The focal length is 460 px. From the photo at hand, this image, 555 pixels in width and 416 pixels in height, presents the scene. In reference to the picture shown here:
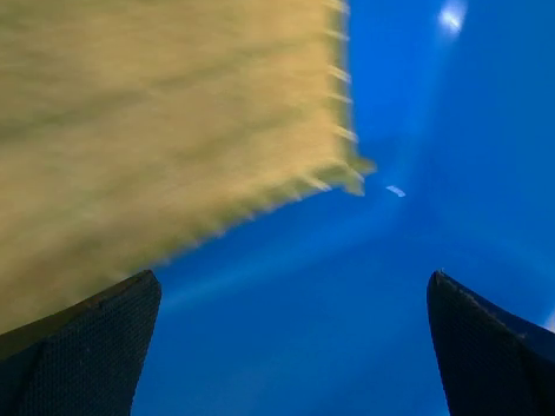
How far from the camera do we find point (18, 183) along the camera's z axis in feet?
0.524

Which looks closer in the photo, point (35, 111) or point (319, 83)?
point (35, 111)

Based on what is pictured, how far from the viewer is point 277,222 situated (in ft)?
0.924

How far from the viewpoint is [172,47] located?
0.176m

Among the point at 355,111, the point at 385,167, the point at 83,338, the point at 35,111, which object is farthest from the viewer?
the point at 385,167

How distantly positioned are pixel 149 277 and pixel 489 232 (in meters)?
0.261

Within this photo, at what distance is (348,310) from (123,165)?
6.43 inches

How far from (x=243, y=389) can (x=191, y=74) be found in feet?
0.483

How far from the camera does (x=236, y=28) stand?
7.39 inches

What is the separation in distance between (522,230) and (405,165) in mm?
94

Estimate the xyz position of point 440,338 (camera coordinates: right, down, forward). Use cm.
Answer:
(4.6, 3.7, 12.7)

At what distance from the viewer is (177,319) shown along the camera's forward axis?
0.246 meters

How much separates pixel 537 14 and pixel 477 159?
0.096m

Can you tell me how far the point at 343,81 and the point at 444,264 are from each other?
0.161m

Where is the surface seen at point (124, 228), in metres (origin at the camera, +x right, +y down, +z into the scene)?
(-0.064, 0.009, 0.198)

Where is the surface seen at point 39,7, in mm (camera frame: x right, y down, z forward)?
(-71, -59, 144)

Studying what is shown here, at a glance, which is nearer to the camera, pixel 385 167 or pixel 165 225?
pixel 165 225

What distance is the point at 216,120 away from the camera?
0.200 metres

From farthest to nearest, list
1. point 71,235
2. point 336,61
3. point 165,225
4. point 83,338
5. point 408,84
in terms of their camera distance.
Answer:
point 408,84, point 336,61, point 165,225, point 71,235, point 83,338

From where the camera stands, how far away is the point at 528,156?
0.291 metres

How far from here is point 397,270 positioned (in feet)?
1.054

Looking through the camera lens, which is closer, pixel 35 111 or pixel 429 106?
pixel 35 111

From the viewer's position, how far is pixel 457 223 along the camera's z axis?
1.103ft
